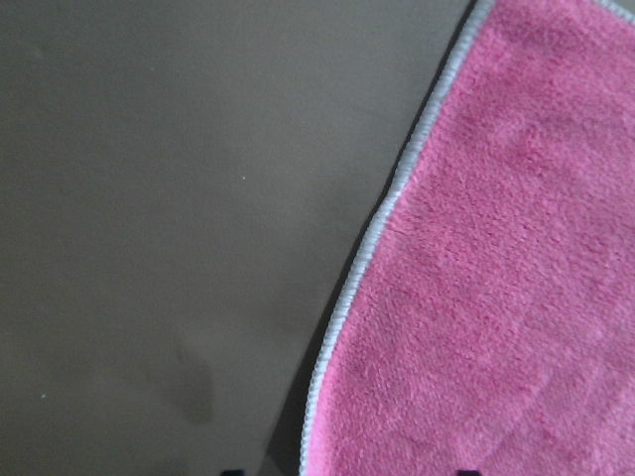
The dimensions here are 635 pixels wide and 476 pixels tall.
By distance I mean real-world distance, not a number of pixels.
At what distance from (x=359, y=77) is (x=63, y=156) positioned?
0.11m

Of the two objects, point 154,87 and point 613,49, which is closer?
point 154,87

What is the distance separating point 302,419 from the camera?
0.606 feet

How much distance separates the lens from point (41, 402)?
0.560ft

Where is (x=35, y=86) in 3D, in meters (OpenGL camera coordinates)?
(-0.100, 0.055, -0.163)

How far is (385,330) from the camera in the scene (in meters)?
0.19

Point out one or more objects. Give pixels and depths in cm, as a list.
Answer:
- pink cloth (497, 278): 19.0 cm

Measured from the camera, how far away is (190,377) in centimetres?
17.7

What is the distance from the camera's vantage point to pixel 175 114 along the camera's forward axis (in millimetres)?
170

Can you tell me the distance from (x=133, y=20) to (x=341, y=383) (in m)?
0.16

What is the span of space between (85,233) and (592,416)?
22.2 cm

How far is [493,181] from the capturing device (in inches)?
7.38

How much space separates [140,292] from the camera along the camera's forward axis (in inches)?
6.80

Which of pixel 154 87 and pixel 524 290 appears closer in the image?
pixel 154 87

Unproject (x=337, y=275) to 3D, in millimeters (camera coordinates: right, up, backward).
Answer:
(8, -14, -182)

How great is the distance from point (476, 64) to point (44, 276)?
183mm

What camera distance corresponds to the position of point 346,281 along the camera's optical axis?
0.18 metres
